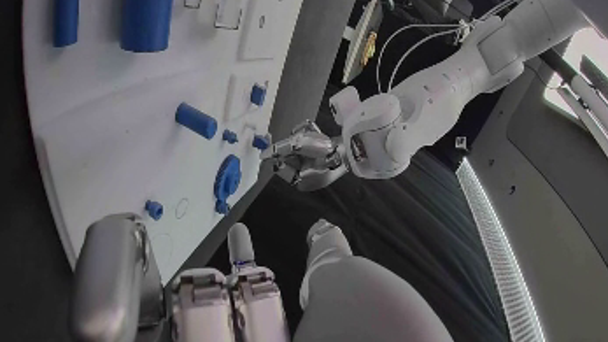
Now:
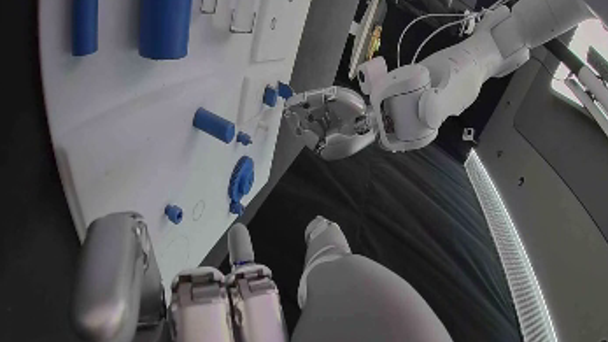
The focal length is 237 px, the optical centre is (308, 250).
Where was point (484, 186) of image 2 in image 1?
[476, 194]
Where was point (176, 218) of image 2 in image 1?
[156, 214]
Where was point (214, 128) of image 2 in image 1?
[198, 125]
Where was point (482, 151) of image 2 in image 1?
[474, 160]
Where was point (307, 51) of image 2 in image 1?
[298, 52]
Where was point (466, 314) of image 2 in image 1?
[456, 321]
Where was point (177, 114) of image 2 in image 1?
[159, 109]
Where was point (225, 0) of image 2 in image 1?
out of view
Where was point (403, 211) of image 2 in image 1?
[394, 217]
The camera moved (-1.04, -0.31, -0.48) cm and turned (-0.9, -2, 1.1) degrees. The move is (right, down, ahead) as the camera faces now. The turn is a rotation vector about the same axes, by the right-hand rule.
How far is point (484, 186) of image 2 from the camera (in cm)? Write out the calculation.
Match in image 1: (476, 194)
Lens distortion: too large to triangulate
Estimated depth ≈ 205.9 cm
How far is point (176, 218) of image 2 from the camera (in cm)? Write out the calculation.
Match in image 1: (156, 214)
Lens distortion: too large to triangulate
Estimated depth ≈ 19.4 cm
